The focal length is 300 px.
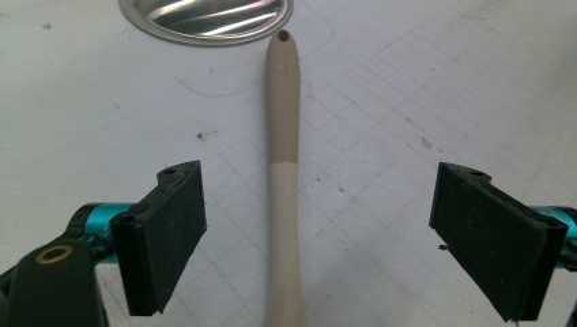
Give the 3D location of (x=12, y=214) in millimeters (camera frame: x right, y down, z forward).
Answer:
(-133, 25, 141)

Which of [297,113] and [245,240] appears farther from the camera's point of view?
[297,113]

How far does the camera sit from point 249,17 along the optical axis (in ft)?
0.809

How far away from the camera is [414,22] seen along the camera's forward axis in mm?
281

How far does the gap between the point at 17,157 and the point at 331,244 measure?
17.4cm

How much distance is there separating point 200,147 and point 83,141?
0.216 ft

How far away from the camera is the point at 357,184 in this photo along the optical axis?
173 millimetres

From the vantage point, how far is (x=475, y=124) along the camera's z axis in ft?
0.700

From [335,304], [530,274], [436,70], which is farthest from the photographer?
[436,70]

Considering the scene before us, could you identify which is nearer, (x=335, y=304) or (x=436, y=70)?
(x=335, y=304)

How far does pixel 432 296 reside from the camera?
0.143 m

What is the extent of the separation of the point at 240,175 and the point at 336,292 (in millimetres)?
79

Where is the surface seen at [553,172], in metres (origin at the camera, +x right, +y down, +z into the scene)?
(0.178, 0.006, 0.197)

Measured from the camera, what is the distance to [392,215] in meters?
0.165

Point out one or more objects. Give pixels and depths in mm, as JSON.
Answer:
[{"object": "handle", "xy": [283, 136], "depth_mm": 177}]

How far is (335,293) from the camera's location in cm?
13.9

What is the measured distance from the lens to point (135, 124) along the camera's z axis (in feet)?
0.585

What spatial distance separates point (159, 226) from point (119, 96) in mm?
154
